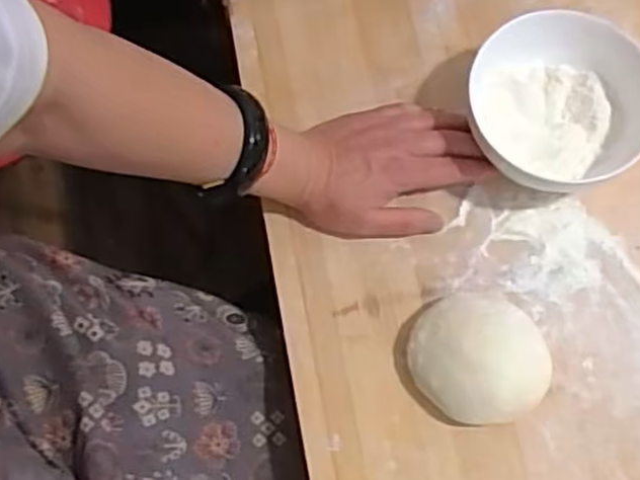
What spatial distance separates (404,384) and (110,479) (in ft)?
0.63

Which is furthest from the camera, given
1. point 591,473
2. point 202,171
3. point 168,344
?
point 168,344

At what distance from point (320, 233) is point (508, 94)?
6.85 inches

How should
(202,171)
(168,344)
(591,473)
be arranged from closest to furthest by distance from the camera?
(202,171)
(591,473)
(168,344)

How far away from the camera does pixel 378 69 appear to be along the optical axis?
1.922ft

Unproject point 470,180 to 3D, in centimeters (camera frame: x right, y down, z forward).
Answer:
(10.9, -4.3, 53.9)

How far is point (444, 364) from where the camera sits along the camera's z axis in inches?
18.88

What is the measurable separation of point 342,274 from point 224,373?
0.363 feet

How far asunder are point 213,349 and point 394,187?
0.17 meters

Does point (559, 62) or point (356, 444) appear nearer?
point (356, 444)

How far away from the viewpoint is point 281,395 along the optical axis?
0.56 meters

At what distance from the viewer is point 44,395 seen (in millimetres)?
491

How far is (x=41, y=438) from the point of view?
47.7cm

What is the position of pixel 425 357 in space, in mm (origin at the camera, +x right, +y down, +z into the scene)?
(69, 77, 487)

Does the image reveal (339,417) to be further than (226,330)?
No

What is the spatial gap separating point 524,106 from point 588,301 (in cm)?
15.0

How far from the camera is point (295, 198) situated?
20.16 inches

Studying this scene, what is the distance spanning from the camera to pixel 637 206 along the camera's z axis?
21.05 inches

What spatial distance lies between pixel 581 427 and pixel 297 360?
196mm

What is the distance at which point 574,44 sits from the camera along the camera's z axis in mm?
534

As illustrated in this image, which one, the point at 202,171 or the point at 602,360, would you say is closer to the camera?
the point at 202,171

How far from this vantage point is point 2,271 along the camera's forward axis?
499 mm

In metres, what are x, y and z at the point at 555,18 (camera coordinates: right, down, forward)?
(0.164, -0.155, 0.518)
